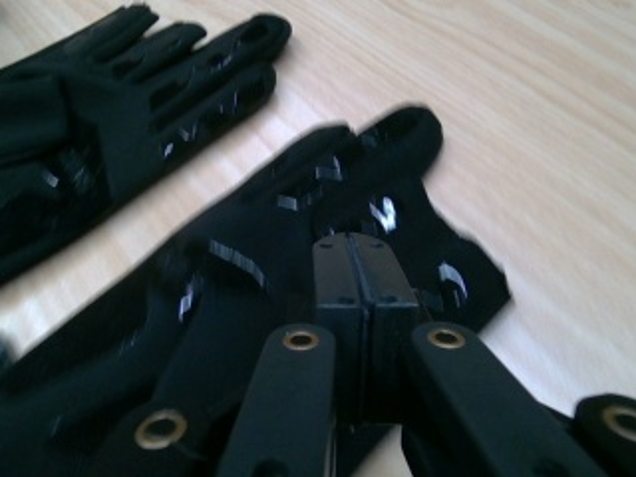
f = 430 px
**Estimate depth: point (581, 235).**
Roughly 15.4 centimetres.

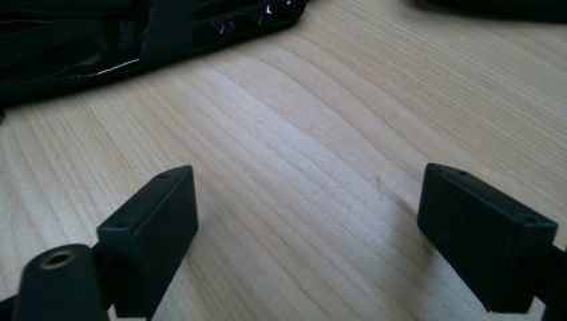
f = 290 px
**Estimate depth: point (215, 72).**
Roughly 13.8 centimetres.

